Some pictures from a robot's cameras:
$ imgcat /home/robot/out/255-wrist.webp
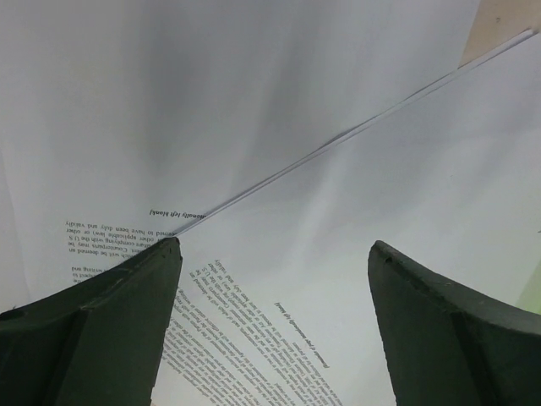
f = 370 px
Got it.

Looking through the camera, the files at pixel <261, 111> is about 17.3 cm away.
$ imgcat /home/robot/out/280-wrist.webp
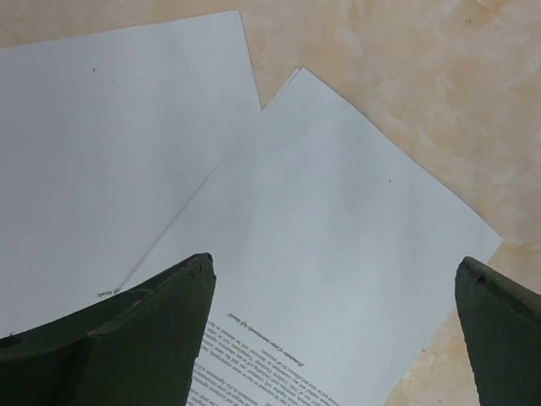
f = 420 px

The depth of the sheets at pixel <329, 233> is 31.2 cm.
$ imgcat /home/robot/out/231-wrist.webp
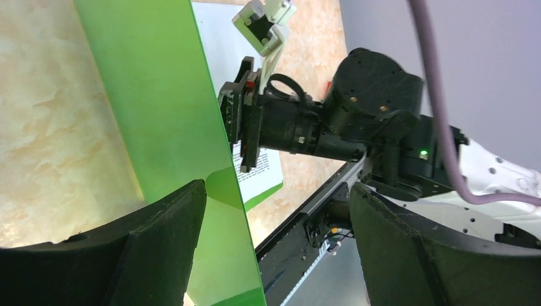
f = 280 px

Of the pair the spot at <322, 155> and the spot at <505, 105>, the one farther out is the spot at <505, 105>.
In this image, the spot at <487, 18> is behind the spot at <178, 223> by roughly 47.5 cm.
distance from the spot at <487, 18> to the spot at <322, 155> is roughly 58.8 cm
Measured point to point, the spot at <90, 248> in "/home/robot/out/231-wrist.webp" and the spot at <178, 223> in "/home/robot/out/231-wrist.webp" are 5.0 cm apart.
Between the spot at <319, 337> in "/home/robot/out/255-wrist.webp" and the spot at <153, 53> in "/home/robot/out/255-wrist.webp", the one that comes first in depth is the spot at <153, 53> in "/home/robot/out/255-wrist.webp".
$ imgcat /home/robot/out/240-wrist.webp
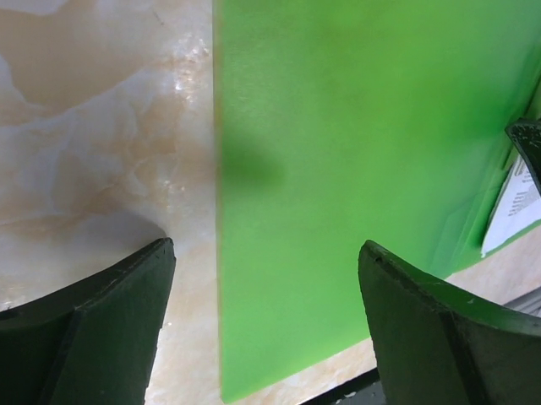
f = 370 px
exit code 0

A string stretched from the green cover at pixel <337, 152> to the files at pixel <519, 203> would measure 26.3 cm.
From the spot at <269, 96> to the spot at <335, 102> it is 3.7 cm.
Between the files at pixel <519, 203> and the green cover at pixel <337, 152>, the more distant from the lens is the files.
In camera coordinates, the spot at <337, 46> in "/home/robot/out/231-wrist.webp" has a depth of 67.6 cm.
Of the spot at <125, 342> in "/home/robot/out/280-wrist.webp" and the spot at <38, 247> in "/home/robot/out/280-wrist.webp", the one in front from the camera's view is the spot at <125, 342> in "/home/robot/out/280-wrist.webp".
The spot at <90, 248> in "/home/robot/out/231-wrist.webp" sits 6.0 cm from the camera.
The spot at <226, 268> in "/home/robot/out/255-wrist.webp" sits 21.1 cm from the camera.
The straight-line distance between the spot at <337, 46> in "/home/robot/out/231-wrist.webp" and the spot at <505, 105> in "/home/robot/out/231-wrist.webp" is 40.8 cm.
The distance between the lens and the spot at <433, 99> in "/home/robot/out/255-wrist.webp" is 17.1 cm.
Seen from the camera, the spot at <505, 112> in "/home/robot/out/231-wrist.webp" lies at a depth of 62.8 cm.
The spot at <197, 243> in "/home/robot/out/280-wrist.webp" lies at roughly 30.9 cm from the camera.
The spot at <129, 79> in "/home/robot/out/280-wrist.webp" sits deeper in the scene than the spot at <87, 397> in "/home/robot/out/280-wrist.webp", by 22.8 cm.
